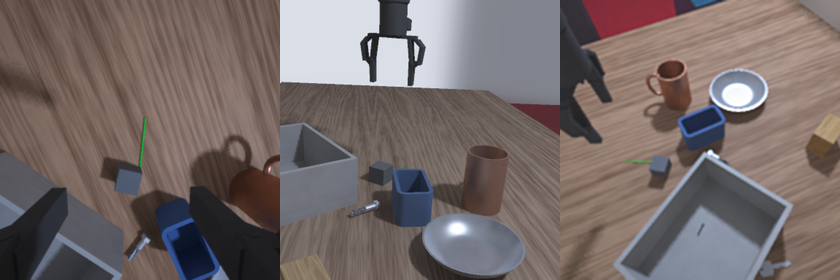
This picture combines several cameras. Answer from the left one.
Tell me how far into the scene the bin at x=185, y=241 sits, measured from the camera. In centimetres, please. About 32.9 cm.
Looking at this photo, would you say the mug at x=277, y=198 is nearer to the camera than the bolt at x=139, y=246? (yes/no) Yes.
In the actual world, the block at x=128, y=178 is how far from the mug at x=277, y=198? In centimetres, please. About 18.9 cm.
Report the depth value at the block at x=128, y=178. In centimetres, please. About 27.1 cm.
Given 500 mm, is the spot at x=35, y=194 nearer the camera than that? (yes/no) Yes.
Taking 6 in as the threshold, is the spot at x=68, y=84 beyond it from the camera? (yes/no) Yes.
